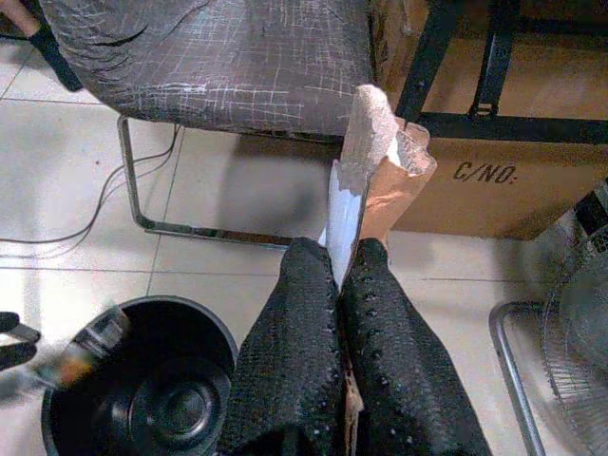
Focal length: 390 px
Could you check if the spot at column 264, row 55 is closer to the camera than 90 cm? (Y/N)
Answer:
Y
Could you check if the spot at column 262, row 25 is closer to the camera than 31 cm? (Y/N)
Answer:
N
Could you check if the spot at column 516, row 37 is closer to the camera than 30 cm? (Y/N)
Answer:
N
Could you check if the spot at column 500, row 321 is closer to the camera than 200 cm? (Y/N)
Answer:
Y
Could you check if the spot at column 371, row 312 is closer to the camera than 14 cm? (Y/N)
Answer:
Y
